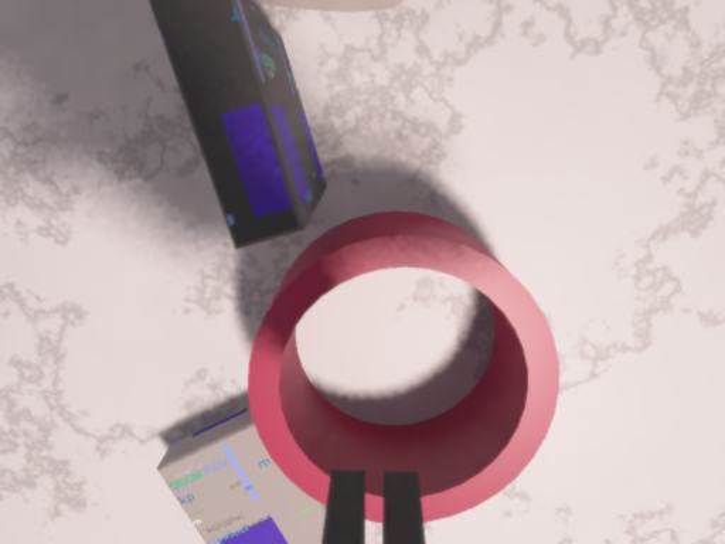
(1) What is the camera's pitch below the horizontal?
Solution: 76°
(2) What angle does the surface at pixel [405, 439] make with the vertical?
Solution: 0°
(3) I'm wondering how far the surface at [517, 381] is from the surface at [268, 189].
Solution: 11.1 cm
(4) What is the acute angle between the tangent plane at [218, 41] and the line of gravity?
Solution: 90°
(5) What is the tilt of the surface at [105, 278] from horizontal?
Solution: 0°
